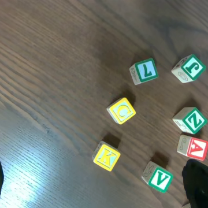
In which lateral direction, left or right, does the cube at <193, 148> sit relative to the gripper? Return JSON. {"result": "right"}
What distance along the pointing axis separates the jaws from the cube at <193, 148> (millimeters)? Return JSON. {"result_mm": 152}
